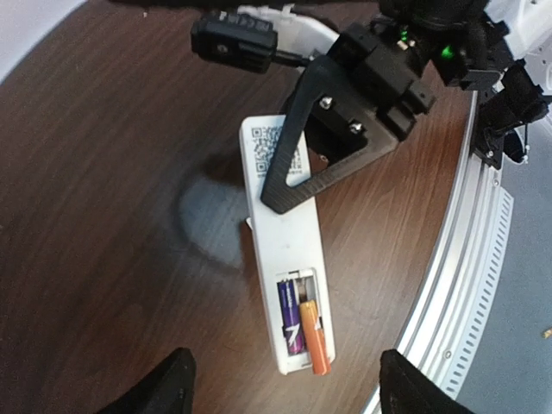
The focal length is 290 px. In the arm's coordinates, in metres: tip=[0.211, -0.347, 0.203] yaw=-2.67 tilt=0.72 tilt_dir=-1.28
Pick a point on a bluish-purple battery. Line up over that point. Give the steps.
Bluish-purple battery: pixel (286, 288)
Going straight down, the gripper lands at: (268, 341)
Offset right in the image ≈ 0.009 m
Offset up in the image ≈ 0.030 m
Image right, in the arm's axes = (cos(yaw), sin(yaw)) = (cos(-2.67), sin(-2.67)) = (-0.891, -0.454)
Image up, in the arm's axes = (-sin(yaw), cos(yaw)) = (0.454, -0.891)
Move = offset right × image right + offset up × image up = 0.009 × (-0.891, -0.454) + 0.030 × (0.454, -0.891) = (0.006, -0.031) m
New position = tip + move = (0.211, -0.347) + (0.006, -0.031) = (0.217, -0.378) m
Length of the move = √(0.006² + (-0.031)²) = 0.032 m
Already lined up (within 0.02 m)? 0.032 ≥ 0.02, so no
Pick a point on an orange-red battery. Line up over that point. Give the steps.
Orange-red battery: pixel (313, 331)
Going straight down, the gripper lands at: (268, 341)
Offset right in the image ≈ 0.024 m
Offset up in the image ≈ 0.006 m
Image right, in the arm's axes = (cos(yaw), sin(yaw)) = (cos(-2.67), sin(-2.67)) = (-0.891, -0.454)
Image up, in the arm's axes = (-sin(yaw), cos(yaw)) = (0.454, -0.891)
Move = offset right × image right + offset up × image up = 0.024 × (-0.891, -0.454) + 0.006 × (0.454, -0.891) = (-0.019, -0.016) m
New position = tip + move = (0.211, -0.347) + (-0.019, -0.016) = (0.192, -0.363) m
Length of the move = √((-0.019)² + (-0.016)²) = 0.025 m
Already lined up (within 0.02 m)? 0.025 ≥ 0.02, so no
